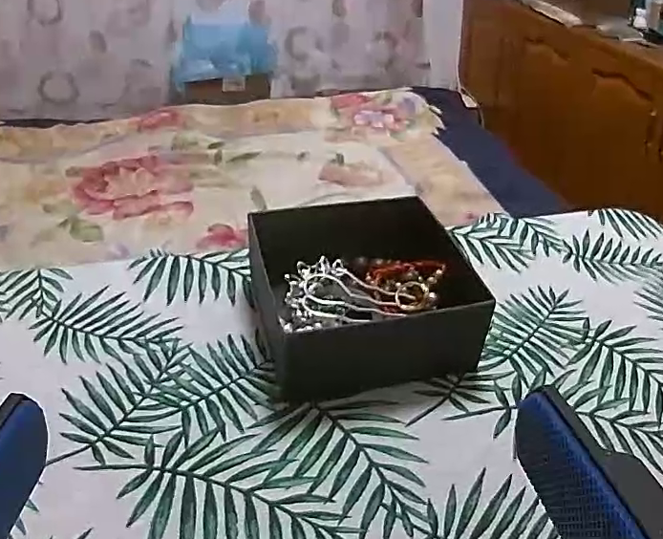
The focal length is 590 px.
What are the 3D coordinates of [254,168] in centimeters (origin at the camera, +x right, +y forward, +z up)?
(-16.2, 122.8, 21.3)

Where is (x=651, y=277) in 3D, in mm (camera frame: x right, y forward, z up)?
(276, 455, -11)

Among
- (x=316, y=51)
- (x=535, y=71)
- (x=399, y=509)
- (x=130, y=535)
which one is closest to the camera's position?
(x=130, y=535)

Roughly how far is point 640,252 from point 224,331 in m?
0.372

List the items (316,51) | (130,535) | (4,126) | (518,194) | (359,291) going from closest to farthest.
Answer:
(130,535), (359,291), (518,194), (4,126), (316,51)

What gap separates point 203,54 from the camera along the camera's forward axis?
197.7cm

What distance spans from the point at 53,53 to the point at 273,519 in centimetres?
205.9

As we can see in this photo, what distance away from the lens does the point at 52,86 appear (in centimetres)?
191.8

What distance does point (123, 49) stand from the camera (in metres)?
1.935

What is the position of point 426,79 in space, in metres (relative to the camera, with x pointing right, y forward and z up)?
(0.390, 2.261, 0.754)

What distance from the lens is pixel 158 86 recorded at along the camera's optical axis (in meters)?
2.055

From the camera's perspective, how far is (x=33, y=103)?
6.322ft

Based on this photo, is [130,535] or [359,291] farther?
[359,291]

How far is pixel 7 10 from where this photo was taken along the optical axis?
5.601 ft

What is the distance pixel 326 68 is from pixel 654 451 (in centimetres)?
206.9

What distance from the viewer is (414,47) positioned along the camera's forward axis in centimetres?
220.0

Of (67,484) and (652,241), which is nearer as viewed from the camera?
(67,484)

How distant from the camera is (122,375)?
34.9 cm

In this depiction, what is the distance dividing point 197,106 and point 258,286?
1.218 meters

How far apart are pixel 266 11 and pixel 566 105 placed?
44.32 inches

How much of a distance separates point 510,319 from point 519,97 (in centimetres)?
177.9

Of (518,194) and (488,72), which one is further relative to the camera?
(488,72)

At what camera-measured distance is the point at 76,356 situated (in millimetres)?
358
